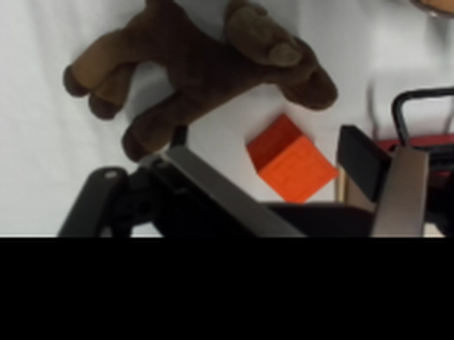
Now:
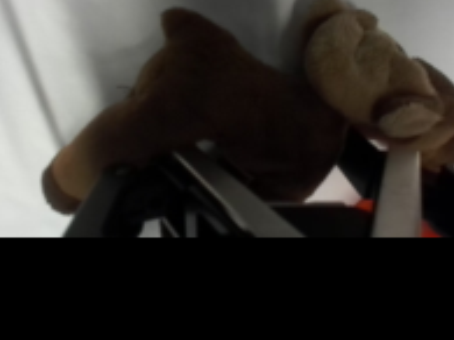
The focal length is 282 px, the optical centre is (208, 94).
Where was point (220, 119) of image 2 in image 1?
[168, 56]
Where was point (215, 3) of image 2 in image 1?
out of view
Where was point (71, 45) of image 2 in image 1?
[88, 9]
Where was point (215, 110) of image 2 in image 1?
[166, 51]
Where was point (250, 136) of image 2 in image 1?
[184, 67]
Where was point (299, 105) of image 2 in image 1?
[213, 54]
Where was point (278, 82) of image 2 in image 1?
[204, 41]
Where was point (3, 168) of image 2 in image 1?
[36, 82]
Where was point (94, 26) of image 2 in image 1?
out of view
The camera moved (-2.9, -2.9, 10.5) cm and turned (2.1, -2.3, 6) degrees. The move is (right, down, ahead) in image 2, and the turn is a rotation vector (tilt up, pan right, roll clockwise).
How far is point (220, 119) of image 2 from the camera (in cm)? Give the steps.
In image 1: (168, 56)
Lens distortion: small
Corrected for the turn = (168, 56) rotated by (-2.1, 2.3, -6) degrees = (176, 70)
Shift in y = 70 − 119 = -49 px
Pixels from centre = 70 − 94 = -24 px
Depth = (focal length × move down − pixels from centre × move ahead) ÷ shift = (282 × (-2.9) − (-24) × 10.5) ÷ (-49) = (-817.8 − (-252)) ÷ (-49) = -565.8 ÷ (-49) = 11.5 cm
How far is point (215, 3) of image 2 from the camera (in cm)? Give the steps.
In image 1: out of view, so can't triangulate
Depth by eye ≈ 15.4 cm
